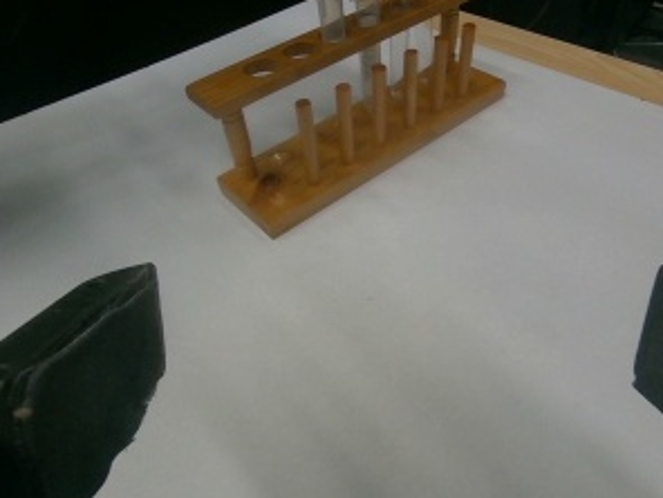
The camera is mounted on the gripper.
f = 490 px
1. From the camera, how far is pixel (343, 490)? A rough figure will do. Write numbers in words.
two hundred six millimetres
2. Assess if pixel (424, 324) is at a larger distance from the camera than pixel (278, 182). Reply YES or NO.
NO
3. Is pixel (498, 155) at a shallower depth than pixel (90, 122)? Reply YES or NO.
YES
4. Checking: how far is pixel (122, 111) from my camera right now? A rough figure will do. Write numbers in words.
four hundred fifty-four millimetres
